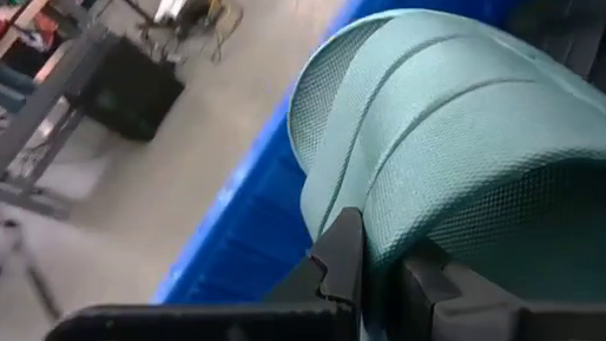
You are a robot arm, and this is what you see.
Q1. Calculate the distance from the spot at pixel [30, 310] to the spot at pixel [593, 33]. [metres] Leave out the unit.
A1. 2.89

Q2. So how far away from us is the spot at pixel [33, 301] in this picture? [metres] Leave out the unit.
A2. 2.36

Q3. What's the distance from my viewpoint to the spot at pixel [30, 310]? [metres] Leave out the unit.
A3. 2.34

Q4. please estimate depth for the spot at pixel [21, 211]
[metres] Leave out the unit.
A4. 2.98

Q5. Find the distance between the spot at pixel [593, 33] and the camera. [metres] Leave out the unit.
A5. 0.31

